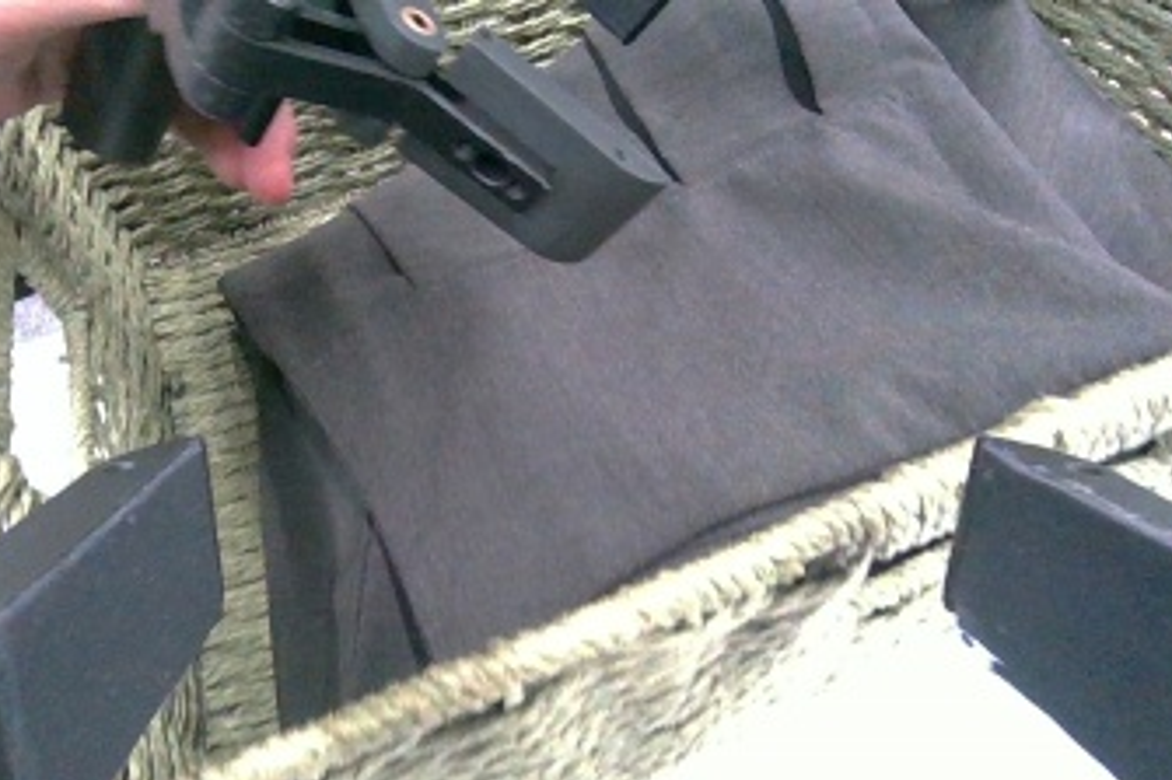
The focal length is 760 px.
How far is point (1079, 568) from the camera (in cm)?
7.4
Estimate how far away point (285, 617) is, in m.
0.218
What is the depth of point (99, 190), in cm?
28.5
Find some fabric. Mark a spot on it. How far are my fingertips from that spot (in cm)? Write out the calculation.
Where the fingertips would meet: pixel (569, 463), depth ≈ 11.2 cm
Fabric: pixel (911, 257), depth ≈ 19.7 cm
Ahead = object depth − fingertip depth = 19.7 − 11.2 = 8.5 cm
Right of the fingertips ≈ 9.6 cm
Down from the fingertips ≈ -4.9 cm
Distance = √(ahead² + right² + down²) = √(8.5² + 9.6² + (-4.9)²) = 13.7 cm
